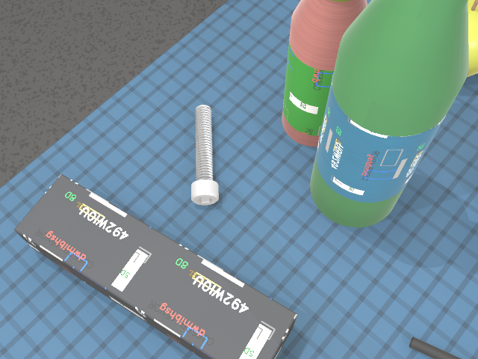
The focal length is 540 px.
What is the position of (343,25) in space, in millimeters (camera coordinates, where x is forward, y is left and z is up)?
(291, -56, 83)

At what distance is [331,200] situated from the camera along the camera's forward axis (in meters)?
0.345

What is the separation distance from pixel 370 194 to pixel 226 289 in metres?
0.100

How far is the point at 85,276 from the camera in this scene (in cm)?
31.6

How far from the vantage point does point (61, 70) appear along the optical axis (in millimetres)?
1235

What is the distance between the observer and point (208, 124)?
1.272ft

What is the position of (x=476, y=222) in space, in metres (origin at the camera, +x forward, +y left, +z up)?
(0.363, -0.159, -0.029)

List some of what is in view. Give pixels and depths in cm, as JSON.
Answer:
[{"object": "box", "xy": [154, 276], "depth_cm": 31.4}]

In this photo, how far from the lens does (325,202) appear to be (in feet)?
1.159

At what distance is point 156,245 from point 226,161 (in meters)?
0.093

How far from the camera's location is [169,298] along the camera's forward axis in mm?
308

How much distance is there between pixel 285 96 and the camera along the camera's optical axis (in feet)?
1.210

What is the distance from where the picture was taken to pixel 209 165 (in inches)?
14.68

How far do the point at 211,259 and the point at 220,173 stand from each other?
64mm

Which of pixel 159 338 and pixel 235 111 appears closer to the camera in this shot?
pixel 159 338

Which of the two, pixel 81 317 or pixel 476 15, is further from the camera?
pixel 476 15

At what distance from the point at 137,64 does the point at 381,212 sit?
990mm

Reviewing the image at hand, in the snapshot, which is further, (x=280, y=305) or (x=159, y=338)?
(x=159, y=338)
